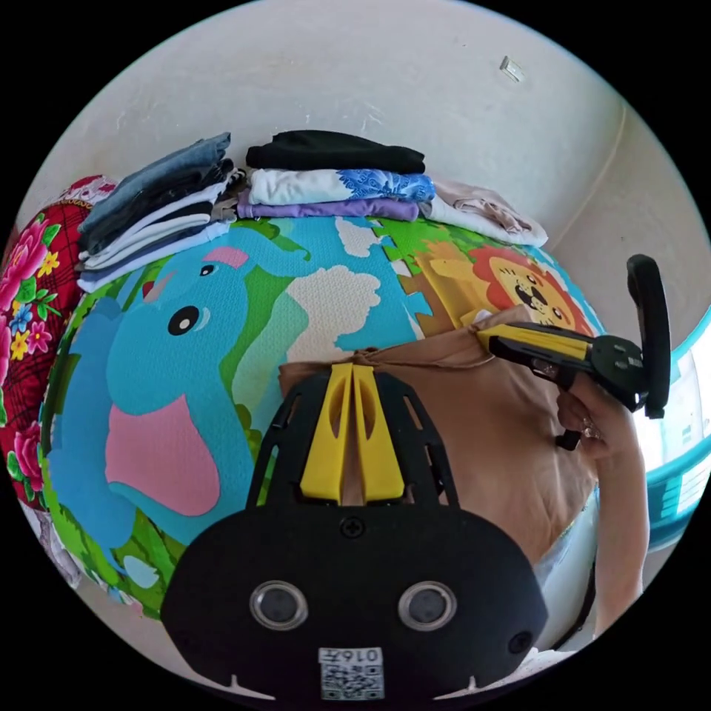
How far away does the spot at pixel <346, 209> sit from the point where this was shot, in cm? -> 37.7
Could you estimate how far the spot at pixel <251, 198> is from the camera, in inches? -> 11.9
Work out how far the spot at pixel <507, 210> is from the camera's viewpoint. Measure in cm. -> 41.4
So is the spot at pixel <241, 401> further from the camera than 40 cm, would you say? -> no
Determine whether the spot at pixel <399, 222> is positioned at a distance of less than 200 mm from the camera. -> no
